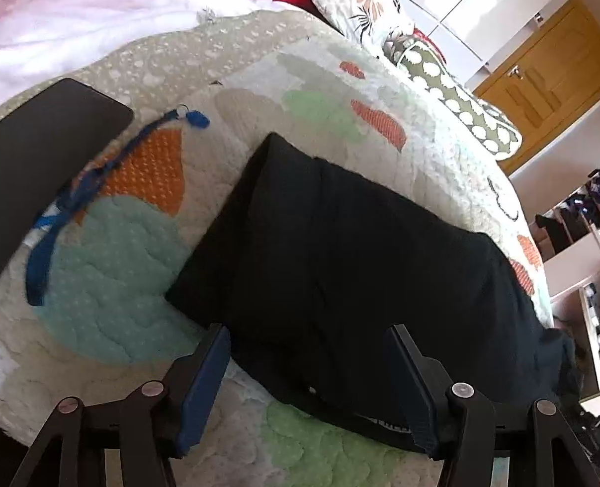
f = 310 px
<question>Looking at this photo, what's the depth of the spot at (497, 56)?</question>
<answer>Along the camera's viewing axis, the spot at (497, 56) is 194.8 cm out.</answer>
<question>Estimate the real-world distance between the spot at (131, 339) and the spot at (373, 370).</question>
<answer>The real-world distance between the spot at (131, 339) and the spot at (373, 370) is approximately 12.6 cm.</answer>
<question>What's the z-distance of the spot at (484, 129) from the camera?</question>
<answer>As far as I can tell, the spot at (484, 129) is 64.2 cm from the camera.</answer>
<question>Which has the larger depth value, the spot at (373, 370) or the spot at (520, 109)?</question>
<answer>Comparing how far the spot at (373, 370) and the spot at (520, 109) are from the camera, the farther is the spot at (520, 109).</answer>
<question>If I drew a straight line from the spot at (497, 56) to the spot at (484, 129), how long would it be?</question>
<answer>Going straight from the spot at (497, 56) to the spot at (484, 129) covers 231.7 cm.</answer>
<question>Estimate the distance from the camera to the spot at (131, 339).</question>
<answer>The z-distance from the camera to the spot at (131, 339) is 11.2 cm.</answer>
<question>Which is nearer in depth, the spot at (172, 284) or the spot at (505, 109)?</question>
<answer>Of the spot at (172, 284) and the spot at (505, 109), the one in front from the camera's view is the spot at (172, 284).</answer>
<question>I'm wondering how far the spot at (172, 284) is from the spot at (520, 109).</question>
<answer>Between the spot at (520, 109) and the spot at (172, 284), the distance is 331.3 cm.</answer>
